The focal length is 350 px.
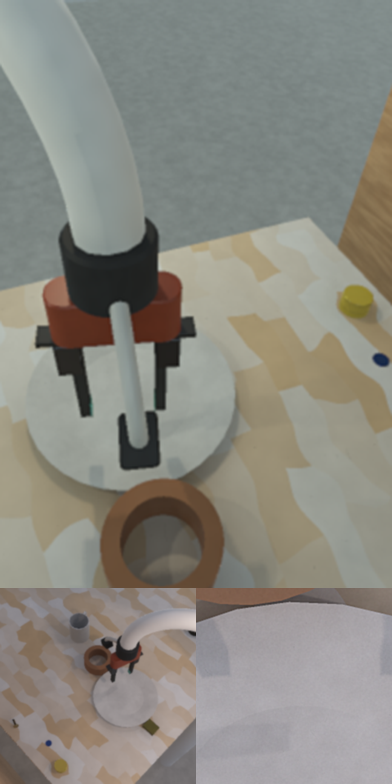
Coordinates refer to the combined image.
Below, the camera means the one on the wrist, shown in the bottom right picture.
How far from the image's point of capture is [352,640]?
0.498 feet

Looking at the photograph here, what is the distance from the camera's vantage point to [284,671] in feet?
0.53

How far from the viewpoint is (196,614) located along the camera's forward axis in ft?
0.53

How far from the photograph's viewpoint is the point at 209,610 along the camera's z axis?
16.2 cm

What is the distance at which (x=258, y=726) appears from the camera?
0.18 m

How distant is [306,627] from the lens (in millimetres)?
149

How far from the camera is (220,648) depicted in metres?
0.15
